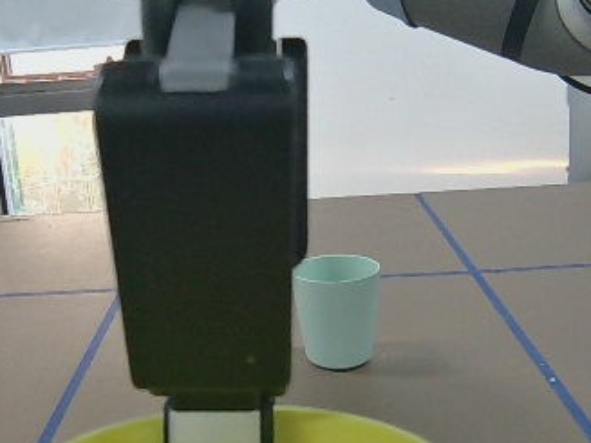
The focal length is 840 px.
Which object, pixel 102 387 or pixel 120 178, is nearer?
pixel 120 178

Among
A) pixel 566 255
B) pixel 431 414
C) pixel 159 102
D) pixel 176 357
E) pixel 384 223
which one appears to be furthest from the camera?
pixel 384 223

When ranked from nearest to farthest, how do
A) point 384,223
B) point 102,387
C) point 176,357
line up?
point 176,357 → point 102,387 → point 384,223

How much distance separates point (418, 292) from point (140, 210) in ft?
2.628

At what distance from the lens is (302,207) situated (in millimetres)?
168

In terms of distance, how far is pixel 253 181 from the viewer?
135 mm

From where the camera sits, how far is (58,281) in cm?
100.1

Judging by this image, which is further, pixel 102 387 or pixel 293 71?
pixel 102 387

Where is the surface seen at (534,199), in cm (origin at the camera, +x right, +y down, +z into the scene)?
(35.3, -3.3, 127.4)

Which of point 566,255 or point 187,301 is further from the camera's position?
point 566,255

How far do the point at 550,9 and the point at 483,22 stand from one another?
35mm

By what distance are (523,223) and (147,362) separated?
1.056 metres

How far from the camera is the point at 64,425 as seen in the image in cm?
65.3

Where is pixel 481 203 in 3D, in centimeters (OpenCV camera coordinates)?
(27.6, -2.7, 127.4)

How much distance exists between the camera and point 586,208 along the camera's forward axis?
1216 millimetres

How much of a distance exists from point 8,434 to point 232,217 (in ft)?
1.879

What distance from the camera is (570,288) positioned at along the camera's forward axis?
0.912 m

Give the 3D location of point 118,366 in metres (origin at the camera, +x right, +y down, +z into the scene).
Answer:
(-0.162, 0.132, 0.758)

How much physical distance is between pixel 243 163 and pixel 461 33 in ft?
1.173

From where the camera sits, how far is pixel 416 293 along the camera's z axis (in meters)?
0.913

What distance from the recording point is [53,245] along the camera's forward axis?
1150mm

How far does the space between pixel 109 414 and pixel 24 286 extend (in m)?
0.368

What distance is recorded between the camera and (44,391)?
2.345 ft
